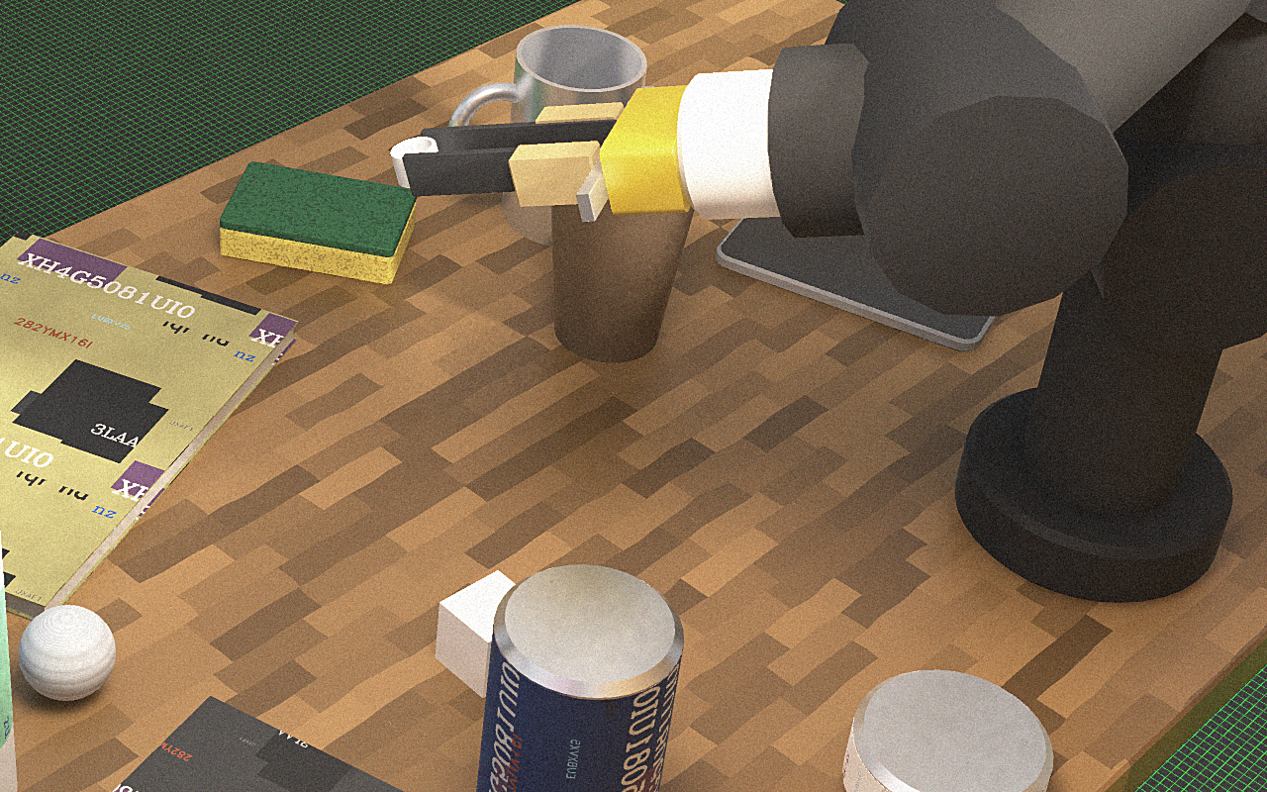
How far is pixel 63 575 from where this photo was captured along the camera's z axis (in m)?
1.059

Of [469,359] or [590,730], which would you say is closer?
[590,730]

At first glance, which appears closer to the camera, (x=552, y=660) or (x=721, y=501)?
(x=552, y=660)

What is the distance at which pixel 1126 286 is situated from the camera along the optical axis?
103.3 cm

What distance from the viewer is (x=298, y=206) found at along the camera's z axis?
1.284m

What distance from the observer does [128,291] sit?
122.8cm

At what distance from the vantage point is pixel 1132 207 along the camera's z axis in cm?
101.0

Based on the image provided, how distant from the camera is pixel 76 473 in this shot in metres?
1.113

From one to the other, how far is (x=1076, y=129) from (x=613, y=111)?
0.208m

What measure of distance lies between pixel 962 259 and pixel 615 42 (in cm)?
44.9

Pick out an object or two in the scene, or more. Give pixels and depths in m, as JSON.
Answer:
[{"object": "sponge", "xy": [318, 223], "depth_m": 1.273}, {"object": "book", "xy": [106, 403], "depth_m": 1.156}]

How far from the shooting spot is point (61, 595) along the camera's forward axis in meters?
1.060

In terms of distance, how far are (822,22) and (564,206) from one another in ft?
1.396

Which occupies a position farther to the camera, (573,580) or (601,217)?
(601,217)

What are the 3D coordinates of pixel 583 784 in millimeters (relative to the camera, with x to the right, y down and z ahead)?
(-19, 150, 932)

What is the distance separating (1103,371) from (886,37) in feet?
0.792

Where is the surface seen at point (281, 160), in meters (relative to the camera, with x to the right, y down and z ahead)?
(-0.199, -0.133, 1.361)

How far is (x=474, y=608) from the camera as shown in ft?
3.413
